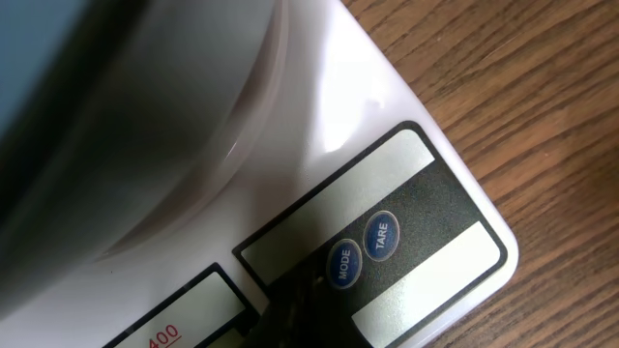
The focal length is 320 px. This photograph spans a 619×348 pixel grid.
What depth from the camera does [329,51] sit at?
0.315ft

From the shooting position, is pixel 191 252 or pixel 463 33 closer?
pixel 191 252

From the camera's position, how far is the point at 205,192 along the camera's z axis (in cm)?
10.0

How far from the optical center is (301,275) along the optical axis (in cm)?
9.6

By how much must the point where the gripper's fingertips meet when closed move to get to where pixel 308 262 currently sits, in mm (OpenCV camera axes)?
(0, -7, 1)

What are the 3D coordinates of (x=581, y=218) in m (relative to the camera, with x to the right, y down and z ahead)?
(0.098, 0.016, 0.112)

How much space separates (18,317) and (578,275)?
0.613 feet

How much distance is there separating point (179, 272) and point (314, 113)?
0.06 m

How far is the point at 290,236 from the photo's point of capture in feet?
0.31

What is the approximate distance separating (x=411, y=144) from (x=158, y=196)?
8.3cm

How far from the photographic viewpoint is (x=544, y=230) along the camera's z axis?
4.43 inches

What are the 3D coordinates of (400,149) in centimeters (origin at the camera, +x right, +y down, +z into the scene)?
(2.7, -0.8, 9.5)

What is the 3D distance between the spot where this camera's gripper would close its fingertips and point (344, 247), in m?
0.02

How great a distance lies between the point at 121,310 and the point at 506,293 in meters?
0.13

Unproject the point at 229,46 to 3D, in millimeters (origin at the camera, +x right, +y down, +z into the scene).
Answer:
(-26, -41, 100)

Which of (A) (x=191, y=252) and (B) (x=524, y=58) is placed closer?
(A) (x=191, y=252)

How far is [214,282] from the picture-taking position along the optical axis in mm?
95

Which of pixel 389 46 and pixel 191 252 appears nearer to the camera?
pixel 191 252

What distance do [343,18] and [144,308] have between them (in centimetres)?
10.8

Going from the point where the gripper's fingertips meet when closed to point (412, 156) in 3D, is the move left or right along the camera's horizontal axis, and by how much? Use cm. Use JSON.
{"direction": "right", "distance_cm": 3.2}

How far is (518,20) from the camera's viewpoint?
4.56 inches

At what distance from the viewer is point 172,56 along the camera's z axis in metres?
0.10

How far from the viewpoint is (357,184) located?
0.10m

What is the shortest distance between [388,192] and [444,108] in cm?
4.5

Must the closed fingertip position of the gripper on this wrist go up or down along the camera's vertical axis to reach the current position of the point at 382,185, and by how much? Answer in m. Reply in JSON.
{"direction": "up", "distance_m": 0.031}
